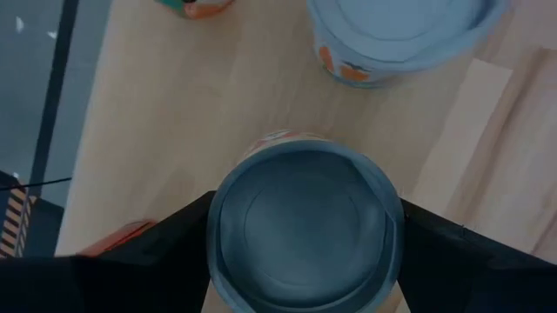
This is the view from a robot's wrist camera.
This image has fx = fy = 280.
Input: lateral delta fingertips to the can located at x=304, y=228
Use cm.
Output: With respect to the gripper tips, the lateral displacement of the can located at x=304, y=228 is 0.2 cm to the left.
